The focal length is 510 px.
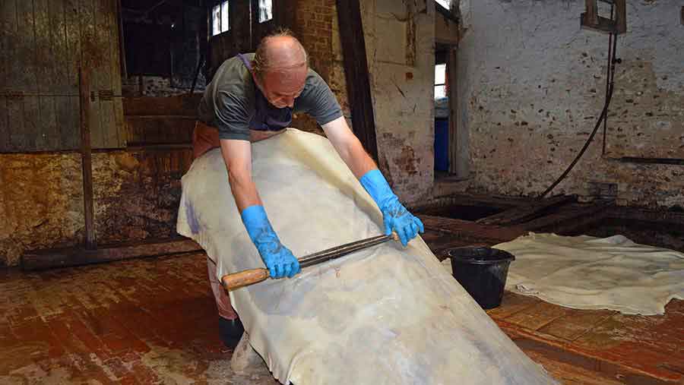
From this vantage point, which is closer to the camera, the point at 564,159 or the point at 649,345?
the point at 649,345

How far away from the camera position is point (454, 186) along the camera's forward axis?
30.8ft

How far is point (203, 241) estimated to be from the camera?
251 centimetres

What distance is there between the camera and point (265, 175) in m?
2.60

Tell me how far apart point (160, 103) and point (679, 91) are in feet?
23.1

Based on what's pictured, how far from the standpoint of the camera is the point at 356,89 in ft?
23.1

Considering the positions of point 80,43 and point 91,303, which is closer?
point 91,303

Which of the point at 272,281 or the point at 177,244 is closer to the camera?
the point at 272,281

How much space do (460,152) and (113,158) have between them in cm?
681

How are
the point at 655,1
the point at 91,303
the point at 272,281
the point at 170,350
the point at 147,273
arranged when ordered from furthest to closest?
the point at 655,1 → the point at 147,273 → the point at 91,303 → the point at 170,350 → the point at 272,281

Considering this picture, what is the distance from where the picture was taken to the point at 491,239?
5.48m

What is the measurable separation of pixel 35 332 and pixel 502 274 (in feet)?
10.0

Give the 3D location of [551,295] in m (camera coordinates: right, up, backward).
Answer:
(1.54, -0.75, -3.74)

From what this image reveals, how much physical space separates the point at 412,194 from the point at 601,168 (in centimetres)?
306

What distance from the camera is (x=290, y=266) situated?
2059 mm

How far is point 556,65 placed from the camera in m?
8.48

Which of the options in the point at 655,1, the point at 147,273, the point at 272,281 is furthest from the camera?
the point at 655,1

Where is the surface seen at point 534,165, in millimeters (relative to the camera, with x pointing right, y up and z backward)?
(3372, 466, -8930)

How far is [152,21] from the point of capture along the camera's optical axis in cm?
1262

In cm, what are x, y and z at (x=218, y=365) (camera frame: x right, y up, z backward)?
(-66, -93, -273)

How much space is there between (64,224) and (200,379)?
3.23m

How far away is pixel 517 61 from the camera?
895 cm

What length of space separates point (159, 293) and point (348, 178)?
2.06m
